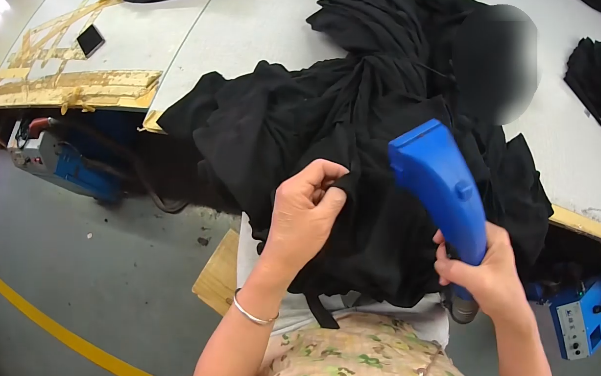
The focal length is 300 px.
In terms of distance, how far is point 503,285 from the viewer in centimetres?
22.6

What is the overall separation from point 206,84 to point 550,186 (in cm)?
76.9

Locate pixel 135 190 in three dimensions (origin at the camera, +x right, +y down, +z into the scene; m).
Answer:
(-0.824, -0.005, 1.334)

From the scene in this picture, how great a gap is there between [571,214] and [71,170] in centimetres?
168.0

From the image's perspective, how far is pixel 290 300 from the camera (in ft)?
1.64

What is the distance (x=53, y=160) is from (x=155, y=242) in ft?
2.11

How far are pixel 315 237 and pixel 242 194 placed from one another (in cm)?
15.1

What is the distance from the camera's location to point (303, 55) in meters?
0.60

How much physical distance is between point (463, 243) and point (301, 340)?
0.852 feet

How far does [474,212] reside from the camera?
0.22m

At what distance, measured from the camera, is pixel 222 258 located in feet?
2.09

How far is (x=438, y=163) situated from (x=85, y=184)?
1473mm

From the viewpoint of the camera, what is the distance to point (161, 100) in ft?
1.96

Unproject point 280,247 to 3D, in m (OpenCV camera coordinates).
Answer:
(-0.020, 0.058, 0.292)

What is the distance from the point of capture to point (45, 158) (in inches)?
33.20

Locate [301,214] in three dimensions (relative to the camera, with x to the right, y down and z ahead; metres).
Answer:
(0.001, 0.026, 0.290)

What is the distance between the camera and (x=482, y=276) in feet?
0.76

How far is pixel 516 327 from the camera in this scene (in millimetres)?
221
